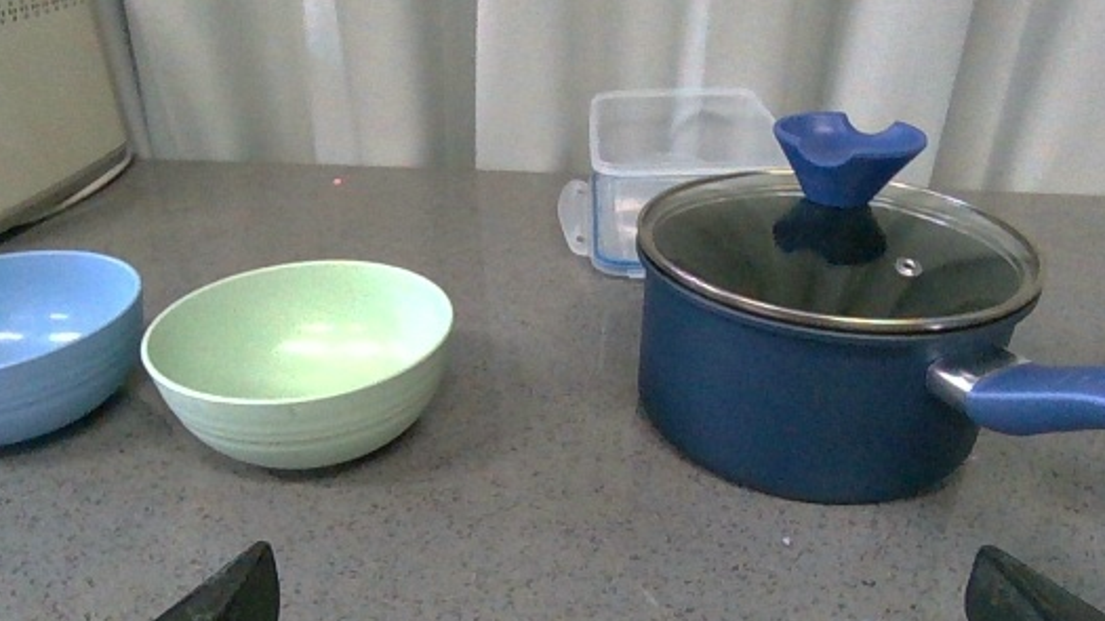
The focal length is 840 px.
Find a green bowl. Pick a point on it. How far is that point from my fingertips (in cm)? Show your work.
Where the fingertips would meet: at (603, 566), depth ~ 10.0 cm
Green bowl: at (295, 367), depth ~ 42.4 cm
Ahead = object depth - fingertip depth = 42.4 - 10.0 = 32.4 cm
Right of the fingertips ~ -13.0 cm
Down from the fingertips ~ -2.8 cm
Distance = sqrt(ahead**2 + right**2 + down**2) = sqrt(32.4**2 + (-13.0)**2 + (-2.8)**2) = 35.0 cm
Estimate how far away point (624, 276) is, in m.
0.551
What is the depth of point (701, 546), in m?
0.329
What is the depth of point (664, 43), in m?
0.695
